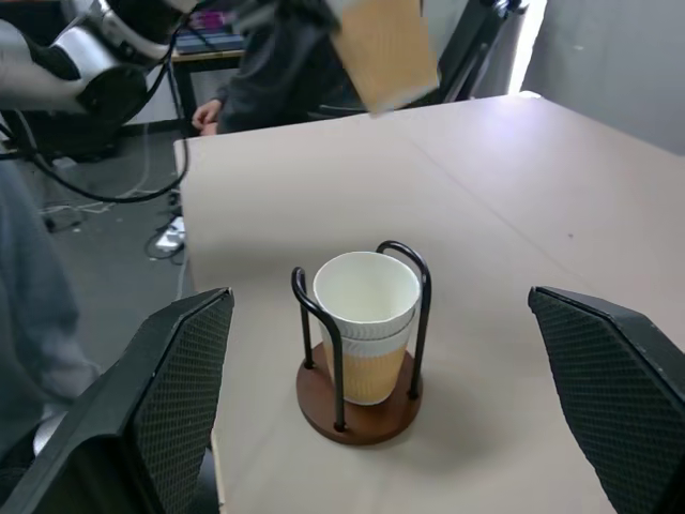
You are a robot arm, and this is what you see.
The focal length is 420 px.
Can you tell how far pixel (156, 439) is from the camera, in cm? 6.3 cm
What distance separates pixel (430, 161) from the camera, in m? 0.679 m
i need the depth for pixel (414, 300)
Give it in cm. 26.0 cm
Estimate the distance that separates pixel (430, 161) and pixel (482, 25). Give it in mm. 656 mm
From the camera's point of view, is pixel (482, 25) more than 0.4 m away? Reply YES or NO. YES
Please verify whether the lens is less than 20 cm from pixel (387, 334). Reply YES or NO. NO
